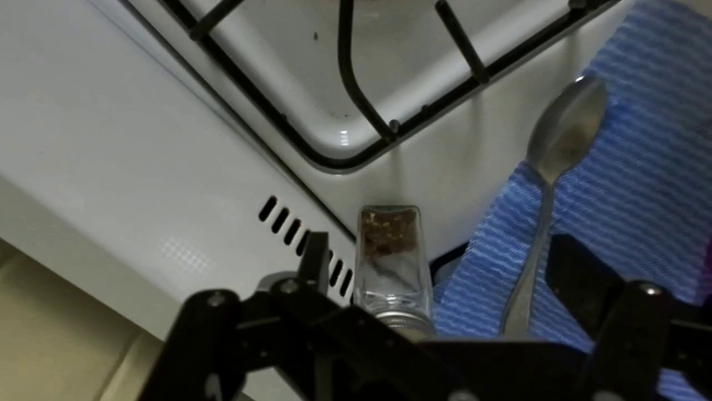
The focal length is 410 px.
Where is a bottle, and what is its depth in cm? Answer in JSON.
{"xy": [389, 262], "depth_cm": 23.5}
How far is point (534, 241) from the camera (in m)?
0.27
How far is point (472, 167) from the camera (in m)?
0.26
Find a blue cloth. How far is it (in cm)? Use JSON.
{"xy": [651, 167], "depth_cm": 23.8}
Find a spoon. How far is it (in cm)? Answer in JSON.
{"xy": [567, 133], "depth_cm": 23.6}
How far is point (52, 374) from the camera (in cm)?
21.4
